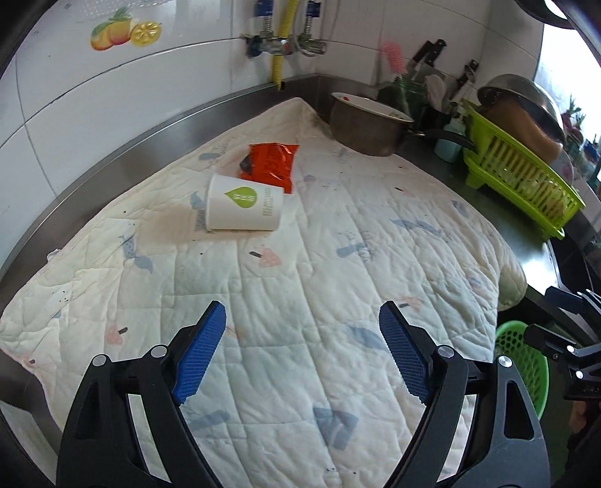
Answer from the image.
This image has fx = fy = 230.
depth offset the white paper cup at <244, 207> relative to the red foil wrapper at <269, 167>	-3.4 inches
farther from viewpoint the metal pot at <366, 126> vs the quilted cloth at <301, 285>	the metal pot
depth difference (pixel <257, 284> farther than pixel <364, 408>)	2.9 inches
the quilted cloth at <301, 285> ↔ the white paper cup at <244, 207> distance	4.0 inches
